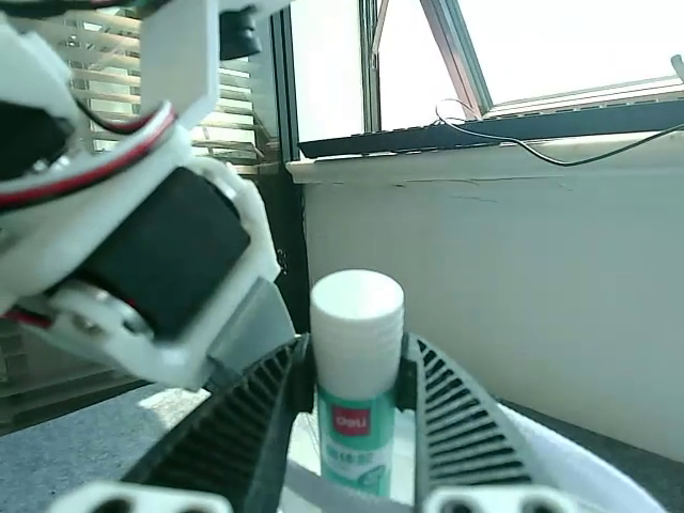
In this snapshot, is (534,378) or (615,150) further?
(534,378)

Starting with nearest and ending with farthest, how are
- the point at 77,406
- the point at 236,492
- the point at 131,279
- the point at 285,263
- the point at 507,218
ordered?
1. the point at 236,492
2. the point at 131,279
3. the point at 507,218
4. the point at 77,406
5. the point at 285,263

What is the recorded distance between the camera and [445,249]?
0.553m

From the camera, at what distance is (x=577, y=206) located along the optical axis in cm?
42.9

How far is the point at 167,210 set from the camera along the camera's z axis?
0.100 meters

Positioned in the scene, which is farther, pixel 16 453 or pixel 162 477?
pixel 16 453

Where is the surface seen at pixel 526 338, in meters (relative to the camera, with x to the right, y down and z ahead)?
(0.176, 0.083, 0.495)

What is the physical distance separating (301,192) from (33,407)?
443mm

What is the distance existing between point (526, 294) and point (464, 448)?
0.427 meters

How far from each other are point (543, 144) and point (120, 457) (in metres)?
0.487

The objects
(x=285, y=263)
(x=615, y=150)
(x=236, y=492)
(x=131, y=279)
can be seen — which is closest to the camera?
(x=236, y=492)

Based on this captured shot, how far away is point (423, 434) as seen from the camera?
3.58 inches

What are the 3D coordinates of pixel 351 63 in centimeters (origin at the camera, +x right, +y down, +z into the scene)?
(-0.7, -33.9, 84.6)

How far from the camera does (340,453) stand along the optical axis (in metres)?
0.125

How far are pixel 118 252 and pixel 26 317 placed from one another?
0.075ft

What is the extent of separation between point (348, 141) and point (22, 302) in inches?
20.83

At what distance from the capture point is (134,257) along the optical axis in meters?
0.096

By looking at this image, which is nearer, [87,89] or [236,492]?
[236,492]

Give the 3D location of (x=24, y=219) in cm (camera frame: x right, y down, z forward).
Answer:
(-5.8, -0.7, 8.5)

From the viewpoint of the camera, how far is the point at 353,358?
0.113m

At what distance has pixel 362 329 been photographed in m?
0.109

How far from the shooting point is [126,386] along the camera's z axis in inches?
24.55

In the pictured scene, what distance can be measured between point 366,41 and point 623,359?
2.232 ft
